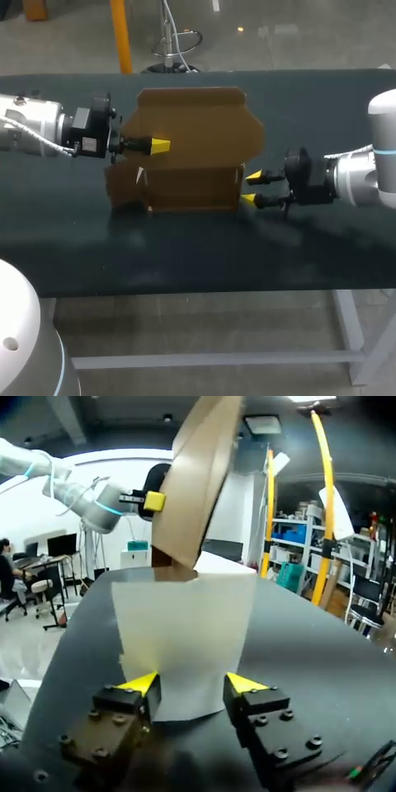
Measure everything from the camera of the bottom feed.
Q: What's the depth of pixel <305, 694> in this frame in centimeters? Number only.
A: 16
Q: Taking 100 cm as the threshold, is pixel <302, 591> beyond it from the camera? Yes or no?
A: yes
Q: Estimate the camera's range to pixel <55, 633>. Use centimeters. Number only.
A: 131
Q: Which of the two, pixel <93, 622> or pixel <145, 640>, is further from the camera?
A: pixel <93, 622>
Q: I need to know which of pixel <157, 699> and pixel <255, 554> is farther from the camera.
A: pixel <255, 554>
